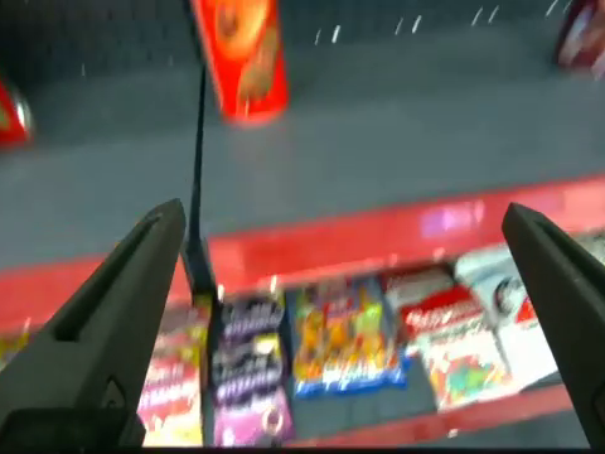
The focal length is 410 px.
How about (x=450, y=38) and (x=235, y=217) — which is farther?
(x=450, y=38)

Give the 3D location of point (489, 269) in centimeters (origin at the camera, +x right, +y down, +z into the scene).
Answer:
(30.5, 6.9, 66.0)

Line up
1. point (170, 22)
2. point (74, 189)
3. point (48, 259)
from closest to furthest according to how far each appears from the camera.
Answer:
point (48, 259) → point (74, 189) → point (170, 22)

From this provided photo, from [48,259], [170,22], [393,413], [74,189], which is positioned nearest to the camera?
[48,259]

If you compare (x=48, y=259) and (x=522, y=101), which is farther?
(x=522, y=101)

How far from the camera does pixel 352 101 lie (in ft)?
1.241

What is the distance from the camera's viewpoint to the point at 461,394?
1.862 feet

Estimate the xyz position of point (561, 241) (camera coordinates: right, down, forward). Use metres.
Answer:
(0.066, 0.004, 0.102)

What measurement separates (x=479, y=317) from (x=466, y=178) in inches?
15.49

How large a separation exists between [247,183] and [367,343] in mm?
395

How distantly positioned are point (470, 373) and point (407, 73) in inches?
16.64

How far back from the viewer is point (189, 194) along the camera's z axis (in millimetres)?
298

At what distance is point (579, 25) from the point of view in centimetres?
37.6

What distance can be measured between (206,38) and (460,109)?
0.222m

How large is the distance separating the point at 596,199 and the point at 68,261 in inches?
14.13

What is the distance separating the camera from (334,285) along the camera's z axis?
683 mm

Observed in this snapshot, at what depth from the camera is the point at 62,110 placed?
424mm

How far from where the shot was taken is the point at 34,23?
0.448m

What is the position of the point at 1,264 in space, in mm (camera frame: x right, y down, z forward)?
(-191, 24, 266)

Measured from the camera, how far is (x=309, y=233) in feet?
0.880

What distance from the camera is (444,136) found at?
12.78 inches

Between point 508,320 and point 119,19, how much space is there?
2.114 feet

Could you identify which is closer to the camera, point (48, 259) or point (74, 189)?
point (48, 259)
